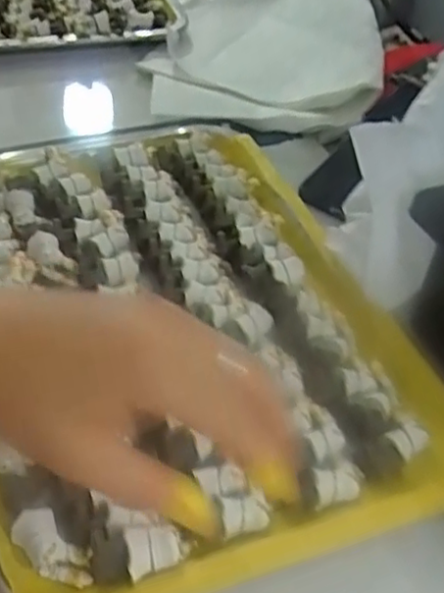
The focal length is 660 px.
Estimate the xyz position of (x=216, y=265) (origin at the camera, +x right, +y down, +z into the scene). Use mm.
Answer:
(-4, -20, 436)

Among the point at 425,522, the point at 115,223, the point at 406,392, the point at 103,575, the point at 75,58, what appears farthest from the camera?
the point at 75,58

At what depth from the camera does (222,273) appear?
436mm

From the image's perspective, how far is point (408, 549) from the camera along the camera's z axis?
0.31 m

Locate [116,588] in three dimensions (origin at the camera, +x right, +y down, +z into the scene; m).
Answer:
(-0.046, 0.127, 0.281)

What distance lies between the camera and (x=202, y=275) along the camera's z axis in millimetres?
420

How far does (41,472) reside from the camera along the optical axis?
0.32 m

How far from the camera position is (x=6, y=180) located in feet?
1.50

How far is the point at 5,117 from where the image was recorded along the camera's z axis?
658mm

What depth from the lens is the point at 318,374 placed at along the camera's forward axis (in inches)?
14.91

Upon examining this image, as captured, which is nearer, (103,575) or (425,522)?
(103,575)

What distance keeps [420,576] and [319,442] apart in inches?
3.03

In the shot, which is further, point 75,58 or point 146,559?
point 75,58

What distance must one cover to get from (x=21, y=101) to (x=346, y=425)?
0.47 meters

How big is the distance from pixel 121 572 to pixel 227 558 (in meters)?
0.05

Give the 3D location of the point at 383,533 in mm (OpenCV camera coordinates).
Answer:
(76, 112, 315)

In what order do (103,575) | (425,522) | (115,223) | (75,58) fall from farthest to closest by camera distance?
(75,58) → (115,223) → (425,522) → (103,575)

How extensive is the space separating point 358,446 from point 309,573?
8.0 centimetres

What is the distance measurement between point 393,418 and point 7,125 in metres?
0.50

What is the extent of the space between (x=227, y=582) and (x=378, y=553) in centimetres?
7.3

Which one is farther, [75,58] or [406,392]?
[75,58]

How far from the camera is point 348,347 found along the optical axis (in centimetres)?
39.1

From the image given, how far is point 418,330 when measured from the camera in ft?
1.33
